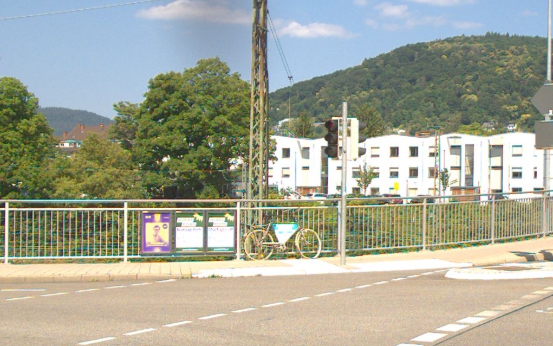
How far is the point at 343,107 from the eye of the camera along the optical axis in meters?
19.0

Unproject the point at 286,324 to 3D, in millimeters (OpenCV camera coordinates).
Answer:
(122, 1695, 10340)

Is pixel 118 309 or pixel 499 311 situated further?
pixel 118 309

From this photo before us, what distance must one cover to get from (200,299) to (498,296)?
4.42 metres

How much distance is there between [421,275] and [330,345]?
8138 millimetres

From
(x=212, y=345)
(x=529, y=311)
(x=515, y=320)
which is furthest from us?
(x=529, y=311)

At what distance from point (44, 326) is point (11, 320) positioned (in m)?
0.72

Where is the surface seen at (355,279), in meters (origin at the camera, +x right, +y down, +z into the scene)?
(1.45, 1.86, 16.06)

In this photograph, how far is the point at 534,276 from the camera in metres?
15.7

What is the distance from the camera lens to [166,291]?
1461 centimetres

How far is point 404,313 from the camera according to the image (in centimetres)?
1096

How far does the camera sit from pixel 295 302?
12.5m

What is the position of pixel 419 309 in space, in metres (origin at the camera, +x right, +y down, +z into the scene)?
(1.91, 1.74, 11.55)

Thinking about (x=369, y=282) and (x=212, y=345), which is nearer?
(x=212, y=345)

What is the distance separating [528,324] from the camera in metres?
10.0

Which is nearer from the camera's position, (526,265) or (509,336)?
(509,336)

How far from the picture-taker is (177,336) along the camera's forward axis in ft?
31.5

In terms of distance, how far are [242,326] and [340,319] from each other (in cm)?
119

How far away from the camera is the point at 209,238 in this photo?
64.8ft

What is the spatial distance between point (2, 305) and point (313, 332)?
17.4 feet

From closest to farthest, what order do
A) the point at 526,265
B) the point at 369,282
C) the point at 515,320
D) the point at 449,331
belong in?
the point at 449,331 → the point at 515,320 → the point at 369,282 → the point at 526,265

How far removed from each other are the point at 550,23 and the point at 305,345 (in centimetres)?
1895

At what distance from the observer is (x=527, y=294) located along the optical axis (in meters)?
12.9
